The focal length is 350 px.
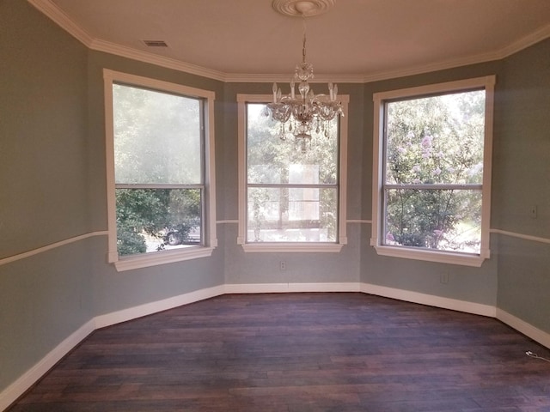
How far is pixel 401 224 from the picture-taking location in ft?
13.9

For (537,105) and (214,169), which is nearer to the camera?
(537,105)

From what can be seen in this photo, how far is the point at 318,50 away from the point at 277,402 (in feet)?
10.1

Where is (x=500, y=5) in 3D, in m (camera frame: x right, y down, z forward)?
(1.64, -1.46, 2.54)

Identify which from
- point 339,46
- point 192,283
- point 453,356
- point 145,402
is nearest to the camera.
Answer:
point 145,402

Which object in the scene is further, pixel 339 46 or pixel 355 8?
pixel 339 46

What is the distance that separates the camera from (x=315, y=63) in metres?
3.81

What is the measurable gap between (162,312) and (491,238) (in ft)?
11.8

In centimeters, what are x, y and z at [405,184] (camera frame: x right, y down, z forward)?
(155, -25, 415)

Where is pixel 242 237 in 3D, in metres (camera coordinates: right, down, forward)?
(-0.41, 0.39, 4.38)

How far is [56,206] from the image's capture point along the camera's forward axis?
8.95 feet

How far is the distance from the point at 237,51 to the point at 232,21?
651 millimetres

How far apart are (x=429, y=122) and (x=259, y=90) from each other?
6.69ft

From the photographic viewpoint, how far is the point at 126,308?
3.58 meters

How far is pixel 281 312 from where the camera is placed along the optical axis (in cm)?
380

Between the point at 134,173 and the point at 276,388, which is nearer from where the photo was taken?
the point at 276,388

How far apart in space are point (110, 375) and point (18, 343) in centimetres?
64

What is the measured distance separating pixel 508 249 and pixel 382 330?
149 centimetres

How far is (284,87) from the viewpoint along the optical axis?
4.29 metres

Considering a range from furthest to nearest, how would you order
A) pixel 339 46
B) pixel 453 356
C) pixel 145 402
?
pixel 339 46 > pixel 453 356 > pixel 145 402

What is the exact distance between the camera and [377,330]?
335cm

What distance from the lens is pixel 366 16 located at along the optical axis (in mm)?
2721

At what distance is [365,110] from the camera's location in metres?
4.34
